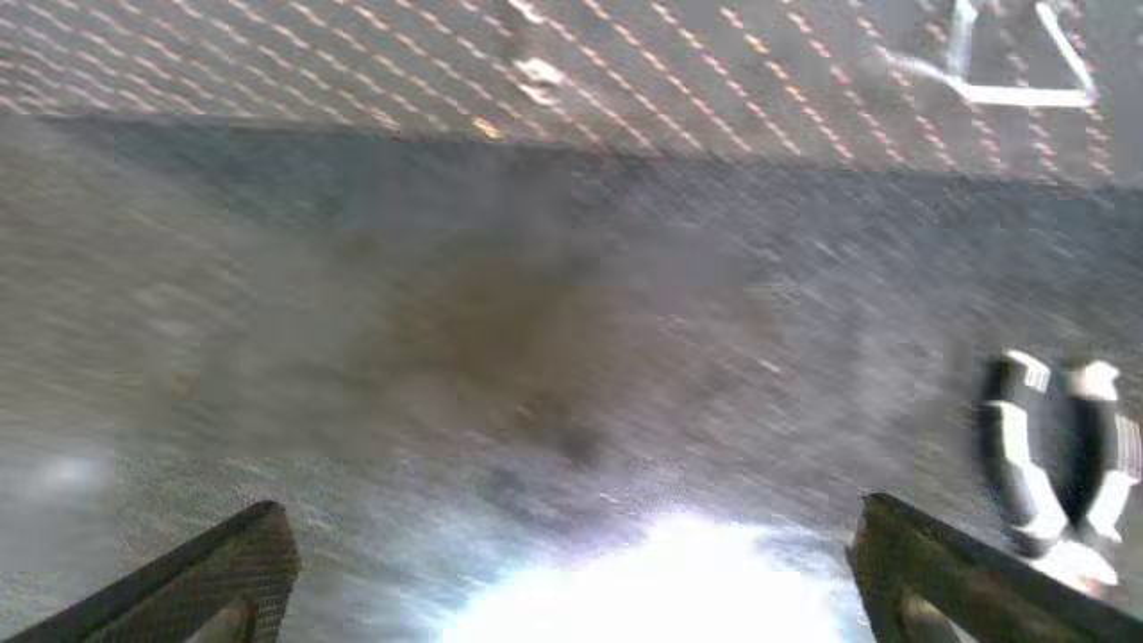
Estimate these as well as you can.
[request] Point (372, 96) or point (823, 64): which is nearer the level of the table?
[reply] point (372, 96)
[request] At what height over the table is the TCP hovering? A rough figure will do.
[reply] 18 centimetres
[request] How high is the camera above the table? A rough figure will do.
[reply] 28 centimetres
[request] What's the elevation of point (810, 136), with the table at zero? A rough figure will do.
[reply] 2 centimetres
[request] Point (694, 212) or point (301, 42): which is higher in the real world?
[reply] point (301, 42)
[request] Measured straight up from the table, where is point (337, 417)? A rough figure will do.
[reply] 0 centimetres
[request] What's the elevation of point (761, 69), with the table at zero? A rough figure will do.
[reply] 7 centimetres
